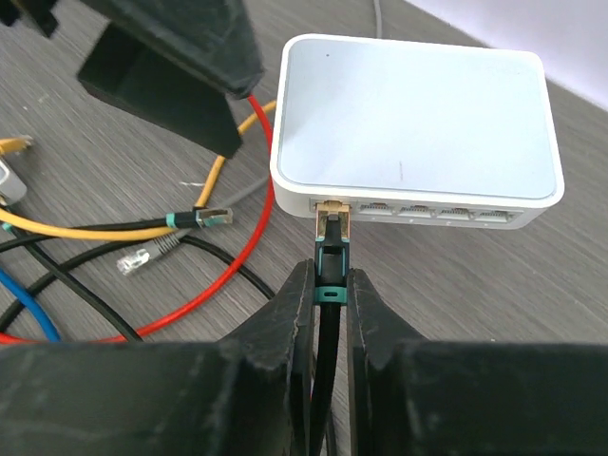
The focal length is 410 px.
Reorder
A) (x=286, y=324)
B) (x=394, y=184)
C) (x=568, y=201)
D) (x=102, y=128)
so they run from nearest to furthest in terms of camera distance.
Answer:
(x=286, y=324) < (x=394, y=184) < (x=568, y=201) < (x=102, y=128)

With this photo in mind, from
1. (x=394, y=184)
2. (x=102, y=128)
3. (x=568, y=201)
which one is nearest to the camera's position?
(x=394, y=184)

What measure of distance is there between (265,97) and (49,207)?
0.669 feet

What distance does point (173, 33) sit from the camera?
0.354 ft

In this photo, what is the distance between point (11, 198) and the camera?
1.119 ft

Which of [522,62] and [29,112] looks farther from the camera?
[29,112]

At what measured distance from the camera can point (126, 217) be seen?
1.092ft

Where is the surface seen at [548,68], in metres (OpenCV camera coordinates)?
(0.256, -0.167, 0.406)

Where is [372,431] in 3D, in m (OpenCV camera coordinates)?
(0.010, 0.031, 0.061)

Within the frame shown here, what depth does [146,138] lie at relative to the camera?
14.77 inches

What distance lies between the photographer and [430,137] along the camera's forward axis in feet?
0.47

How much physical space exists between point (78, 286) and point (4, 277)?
0.07 m

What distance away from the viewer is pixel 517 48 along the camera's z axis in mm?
419

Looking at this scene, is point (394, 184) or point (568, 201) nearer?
point (394, 184)

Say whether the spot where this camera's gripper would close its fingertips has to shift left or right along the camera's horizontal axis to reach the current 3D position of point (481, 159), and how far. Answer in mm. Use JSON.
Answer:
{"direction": "right", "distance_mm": 52}

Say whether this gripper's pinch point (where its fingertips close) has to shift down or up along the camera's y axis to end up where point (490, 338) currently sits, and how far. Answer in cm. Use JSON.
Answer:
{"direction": "down", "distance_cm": 5.8}

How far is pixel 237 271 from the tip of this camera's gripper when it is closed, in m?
0.16

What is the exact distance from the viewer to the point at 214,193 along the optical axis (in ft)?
1.12

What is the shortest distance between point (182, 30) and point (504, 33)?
426mm

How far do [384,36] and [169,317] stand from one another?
1.172 ft

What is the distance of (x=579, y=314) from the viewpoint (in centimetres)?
27.2

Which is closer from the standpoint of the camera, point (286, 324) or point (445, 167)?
point (286, 324)

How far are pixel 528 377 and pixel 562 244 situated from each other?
1.070 ft

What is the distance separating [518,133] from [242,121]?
0.922 ft

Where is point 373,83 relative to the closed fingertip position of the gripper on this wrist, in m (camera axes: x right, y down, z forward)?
(0.016, -0.071, 0.002)

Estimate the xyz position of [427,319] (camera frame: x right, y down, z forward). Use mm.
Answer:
(86, 63, 278)

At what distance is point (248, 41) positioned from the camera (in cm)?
11.5
